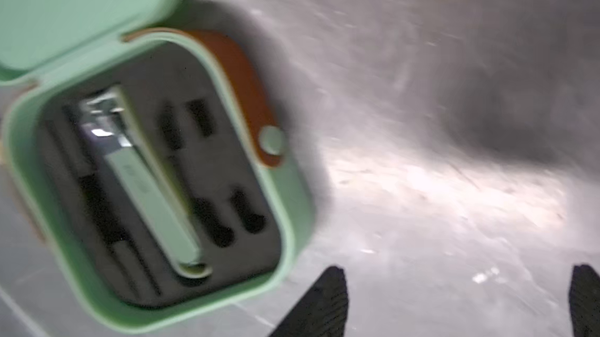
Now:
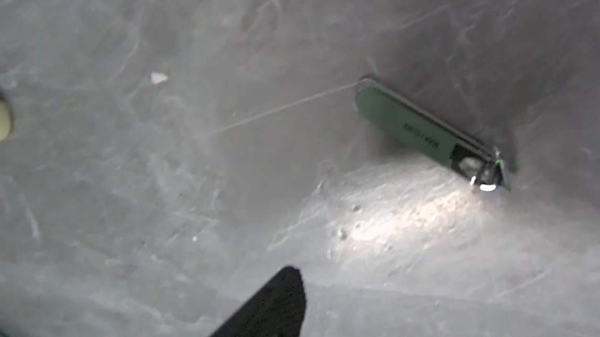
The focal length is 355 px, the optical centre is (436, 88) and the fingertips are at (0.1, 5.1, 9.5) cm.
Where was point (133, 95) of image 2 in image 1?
[590, 30]
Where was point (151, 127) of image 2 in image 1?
[581, 64]
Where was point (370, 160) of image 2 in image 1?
out of view
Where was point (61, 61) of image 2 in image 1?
out of view
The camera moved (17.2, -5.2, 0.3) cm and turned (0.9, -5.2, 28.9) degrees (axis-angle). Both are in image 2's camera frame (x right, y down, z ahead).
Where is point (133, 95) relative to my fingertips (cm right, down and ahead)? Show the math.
Match in image 1: (590, 30)
Lens distortion: small
Corrected for the turn = (590, 30) rotated by (-0.9, 5.2, -28.9) degrees = (579, -44)
Shift in x = 579 - 133 = 446 px
Pixels from centre = 579 - 436 = 143 px
Depth = (focal length · move right - pixels from centre · move ahead) / shift = (355 · 17.2 - 143 · 0.3) / 446 = (6106 - 42.9) / 446 = 6063.1 / 446 = 13.6 cm
Right of the camera = (x - centre x) · depth / focal length = (133 - 436) · 13.6 / 355 = -11.6 cm
Down from the camera = (y - centre y) · depth / focal length = (95 - 88) · 13.6 / 355 = 0.3 cm
Offset = (right, down, depth) - fingertips = (-11.6, 0.3, 13.6) - (0.1, 5.1, 9.5) = (-11.7, -4.8, 4.1) cm
Between the fingers? no
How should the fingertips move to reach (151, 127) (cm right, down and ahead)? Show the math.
Match in image 1: (581, 64)
Lens distortion: small
Corrected for the turn = (581, 64) rotated by (-0.9, 5.2, -28.9) degrees = (588, -9)
Shift in x = 588 - 151 = 437 px
Pixels from centre = 588 - 436 = 152 px
Depth = (focal length · move right - pixels from centre · move ahead) / shift = (355 · 17.2 - 152 · 0.3) / 437 = (6106 - 45.6) / 437 = 6060.4 / 437 = 13.9 cm
Right of the camera = (x - centre x) · depth / focal length = (151 - 436) · 13.9 / 355 = -11.2 cm
Down from the camera = (y - centre y) · depth / focal length = (127 - 88) · 13.9 / 355 = 1.5 cm
Offset = (right, down, depth) - fingertips = (-11.2, 1.5, 13.9) - (0.1, 5.1, 9.5) = (-11.3, -3.6, 4.4) cm
Between the fingers? no
